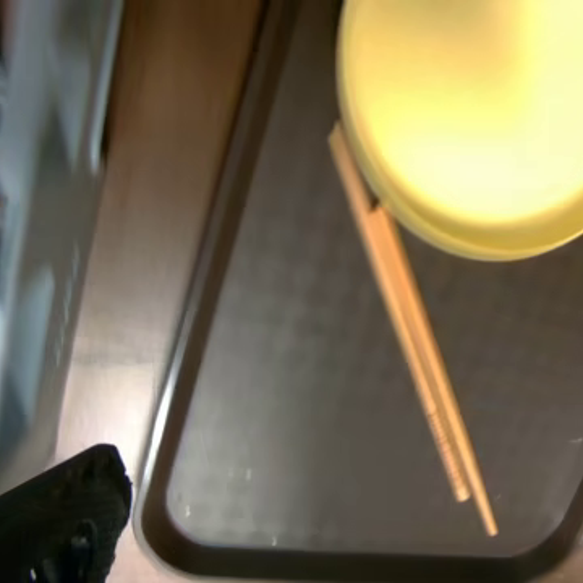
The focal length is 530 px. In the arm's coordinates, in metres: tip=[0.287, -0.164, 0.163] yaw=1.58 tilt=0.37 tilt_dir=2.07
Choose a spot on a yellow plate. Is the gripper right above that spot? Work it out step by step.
Yellow plate: at (509, 96)
Going straight down, the gripper lands at: (242, 265)
Offset right in the picture ≈ 0.135 m
Offset up in the picture ≈ 0.080 m
Picture right, in the arm's axes = (cos(yaw), sin(yaw)) = (cos(1.58), sin(1.58)) = (-0.009, 1.000)
Picture up, in the arm's axes = (-sin(yaw), cos(yaw)) = (-1.000, -0.009)
Move = offset right × picture right + offset up × picture up = 0.135 × (-0.009, 1.000) + 0.080 × (-1.000, -0.009) = (-0.081, 0.134) m
Goal = tip + move = (0.287, -0.164) + (-0.081, 0.134) = (0.206, -0.030) m
Length of the move = √((-0.081)² + 0.134²) = 0.157 m
Lined up (within 0.02 m)? 0.157 ≥ 0.02, so no
